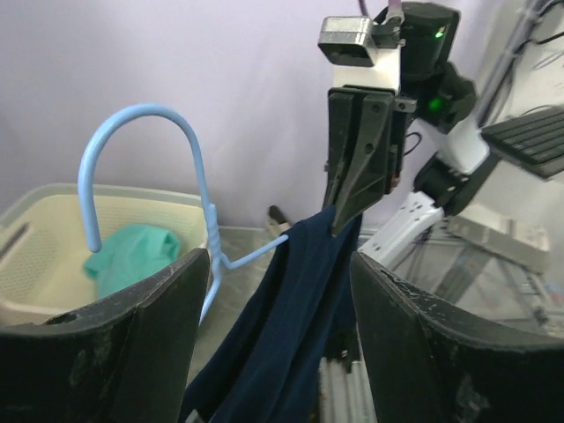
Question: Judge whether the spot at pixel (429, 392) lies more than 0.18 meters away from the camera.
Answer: No

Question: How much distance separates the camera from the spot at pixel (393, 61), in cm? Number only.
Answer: 29.0

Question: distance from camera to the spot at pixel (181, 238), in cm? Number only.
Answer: 75.5

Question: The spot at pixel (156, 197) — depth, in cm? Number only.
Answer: 70.6

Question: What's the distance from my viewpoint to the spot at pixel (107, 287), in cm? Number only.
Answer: 66.1

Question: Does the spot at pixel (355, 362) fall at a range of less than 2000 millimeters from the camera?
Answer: Yes

